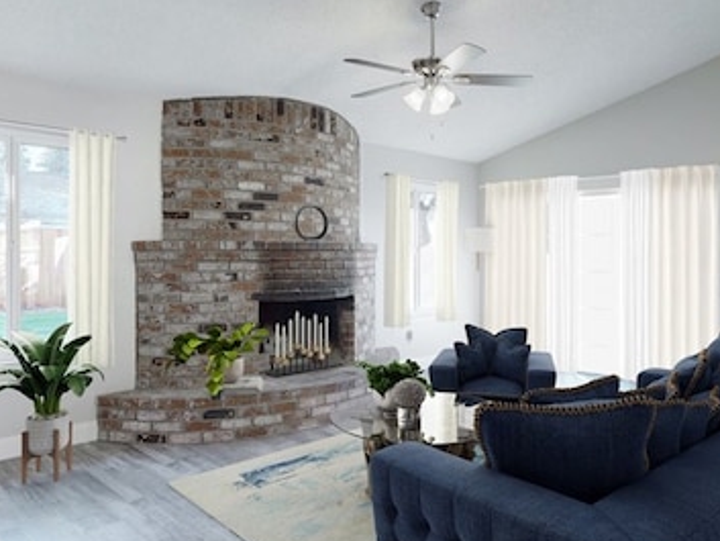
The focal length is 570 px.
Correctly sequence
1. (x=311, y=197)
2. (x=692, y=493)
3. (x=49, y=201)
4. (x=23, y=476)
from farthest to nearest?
(x=311, y=197), (x=49, y=201), (x=23, y=476), (x=692, y=493)

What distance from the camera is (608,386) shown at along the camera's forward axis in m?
2.05

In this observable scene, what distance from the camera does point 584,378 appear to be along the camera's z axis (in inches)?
243

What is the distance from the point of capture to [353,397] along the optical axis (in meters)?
4.84

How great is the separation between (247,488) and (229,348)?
1.18m

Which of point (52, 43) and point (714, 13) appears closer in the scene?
point (52, 43)

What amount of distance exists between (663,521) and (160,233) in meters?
4.09

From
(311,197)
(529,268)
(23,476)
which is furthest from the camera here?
(529,268)

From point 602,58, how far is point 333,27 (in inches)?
101

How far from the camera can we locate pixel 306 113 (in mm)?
5022

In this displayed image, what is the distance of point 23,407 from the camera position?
4120mm

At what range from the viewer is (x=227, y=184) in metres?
4.70

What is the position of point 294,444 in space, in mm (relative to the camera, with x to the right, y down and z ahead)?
(-453, 1236, 4174)

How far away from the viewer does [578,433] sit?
5.45 ft

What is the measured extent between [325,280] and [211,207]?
118cm

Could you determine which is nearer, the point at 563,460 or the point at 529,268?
the point at 563,460

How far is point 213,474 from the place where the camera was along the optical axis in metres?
3.60

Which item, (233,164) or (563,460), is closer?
(563,460)

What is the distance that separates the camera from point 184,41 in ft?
12.5

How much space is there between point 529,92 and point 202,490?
4420 millimetres

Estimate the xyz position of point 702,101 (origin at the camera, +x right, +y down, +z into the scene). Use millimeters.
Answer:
(3371, -1666, 5314)

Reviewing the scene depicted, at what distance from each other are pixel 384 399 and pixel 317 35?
2.53 m

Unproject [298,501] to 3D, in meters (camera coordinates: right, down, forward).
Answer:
(-0.32, 1.25, 3.18)
